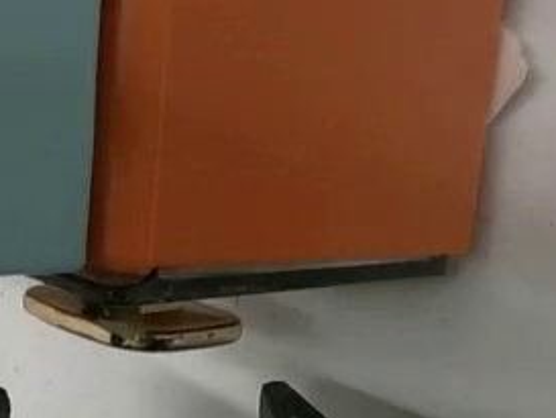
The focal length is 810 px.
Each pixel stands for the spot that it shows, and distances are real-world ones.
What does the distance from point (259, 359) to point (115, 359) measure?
52mm

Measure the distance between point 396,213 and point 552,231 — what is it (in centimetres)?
3.0

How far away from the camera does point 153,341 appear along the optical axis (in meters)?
0.12

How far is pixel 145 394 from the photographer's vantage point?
19.7 centimetres

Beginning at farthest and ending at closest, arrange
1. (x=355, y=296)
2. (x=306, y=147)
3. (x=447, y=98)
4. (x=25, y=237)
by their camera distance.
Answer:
1. (x=355, y=296)
2. (x=447, y=98)
3. (x=306, y=147)
4. (x=25, y=237)

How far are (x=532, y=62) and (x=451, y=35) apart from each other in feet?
0.07

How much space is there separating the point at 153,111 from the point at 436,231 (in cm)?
5.7

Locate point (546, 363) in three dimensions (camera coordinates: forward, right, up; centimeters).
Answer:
(13.0, 4.1, -2.4)

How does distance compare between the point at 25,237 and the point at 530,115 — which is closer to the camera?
the point at 25,237

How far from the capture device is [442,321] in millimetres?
142

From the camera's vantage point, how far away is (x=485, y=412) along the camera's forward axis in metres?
0.14

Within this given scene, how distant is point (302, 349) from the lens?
0.16 m

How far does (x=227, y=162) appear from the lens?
8.9 cm

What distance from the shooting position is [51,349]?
226 mm

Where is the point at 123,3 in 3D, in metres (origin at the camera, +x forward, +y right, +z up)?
(0.078, -0.015, 0.019)

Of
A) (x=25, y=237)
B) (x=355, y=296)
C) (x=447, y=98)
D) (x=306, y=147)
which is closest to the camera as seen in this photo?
(x=25, y=237)

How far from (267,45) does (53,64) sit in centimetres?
2.7

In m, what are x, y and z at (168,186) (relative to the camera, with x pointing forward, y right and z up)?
(0.083, -0.011, 0.002)

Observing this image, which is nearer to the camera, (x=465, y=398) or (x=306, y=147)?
(x=306, y=147)

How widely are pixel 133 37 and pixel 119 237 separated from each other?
20 millimetres

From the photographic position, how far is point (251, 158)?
0.302ft

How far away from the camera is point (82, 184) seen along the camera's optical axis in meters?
0.08

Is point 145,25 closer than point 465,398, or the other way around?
point 145,25
